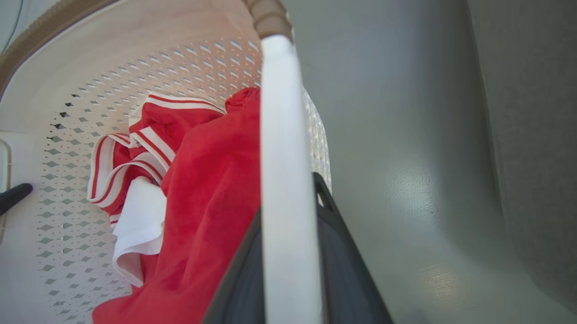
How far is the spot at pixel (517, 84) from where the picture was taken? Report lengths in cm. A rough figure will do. The camera is 18 cm from the spot at pixel (517, 84).
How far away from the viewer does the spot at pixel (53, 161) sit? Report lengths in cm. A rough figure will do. The camera is 19 cm from the spot at pixel (53, 161).
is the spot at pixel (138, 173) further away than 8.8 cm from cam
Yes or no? yes
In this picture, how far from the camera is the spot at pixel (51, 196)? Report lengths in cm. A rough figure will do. The camera is 19 cm from the spot at pixel (51, 196).
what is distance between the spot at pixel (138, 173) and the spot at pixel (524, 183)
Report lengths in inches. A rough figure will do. Around 13 in, point to point.
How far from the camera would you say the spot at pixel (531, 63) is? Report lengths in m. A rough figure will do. Looks like 0.16 m.
